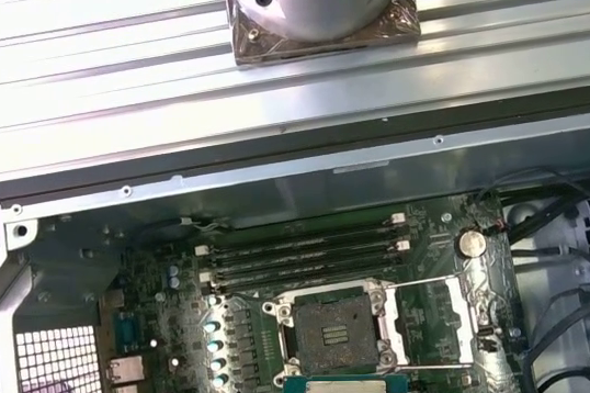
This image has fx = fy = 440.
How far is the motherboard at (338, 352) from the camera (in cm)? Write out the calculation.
Actual size ≈ 30.0 cm
Edge pixels: (111, 378), (523, 331)
Size in the image = √((523 − 111)² + (378 − 331)²) = 415 px
Depth = focal length × actual size ÷ size in the image = 440 × 30.0 ÷ 415 = 31.8 cm
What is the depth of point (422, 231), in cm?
33.4
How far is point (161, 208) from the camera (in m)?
0.250
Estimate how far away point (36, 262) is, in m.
0.209
